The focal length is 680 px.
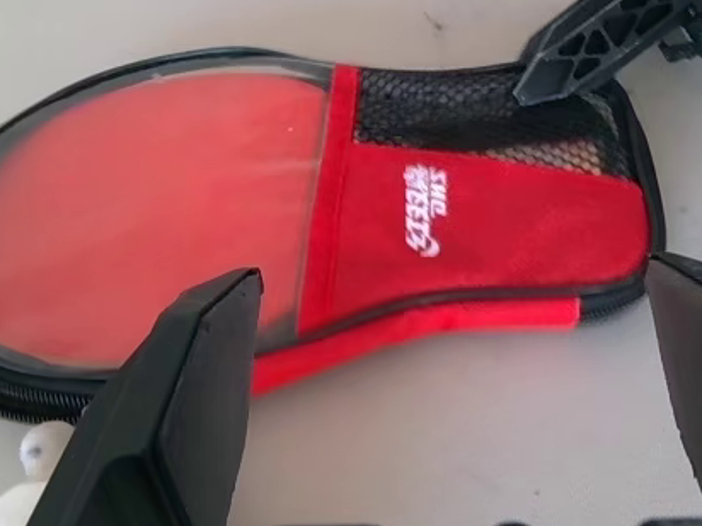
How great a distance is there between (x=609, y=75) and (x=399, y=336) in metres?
0.157

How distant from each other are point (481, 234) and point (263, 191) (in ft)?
0.322

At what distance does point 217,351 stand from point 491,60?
0.970 ft

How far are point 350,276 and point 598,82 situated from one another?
149 mm

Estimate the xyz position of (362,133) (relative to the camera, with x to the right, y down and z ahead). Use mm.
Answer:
(5, -57, 298)

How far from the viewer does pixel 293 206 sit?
0.292 m

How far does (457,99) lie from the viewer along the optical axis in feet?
1.010

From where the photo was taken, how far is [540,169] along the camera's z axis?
279 mm

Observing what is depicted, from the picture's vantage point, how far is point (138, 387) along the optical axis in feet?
0.291

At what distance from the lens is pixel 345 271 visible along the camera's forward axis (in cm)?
26.3

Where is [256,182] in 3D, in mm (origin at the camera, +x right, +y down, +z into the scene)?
(-41, -35, 301)

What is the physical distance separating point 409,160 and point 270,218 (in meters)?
0.064

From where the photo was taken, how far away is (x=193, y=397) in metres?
0.093

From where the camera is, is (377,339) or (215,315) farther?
(377,339)

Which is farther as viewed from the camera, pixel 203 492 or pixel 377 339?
pixel 377 339

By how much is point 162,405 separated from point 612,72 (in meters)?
0.276

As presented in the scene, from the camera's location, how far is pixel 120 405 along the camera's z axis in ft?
0.282

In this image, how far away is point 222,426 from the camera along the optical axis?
0.103m

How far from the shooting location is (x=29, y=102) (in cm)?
36.6

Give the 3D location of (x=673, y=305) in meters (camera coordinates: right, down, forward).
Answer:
(0.053, 0.007, 0.105)
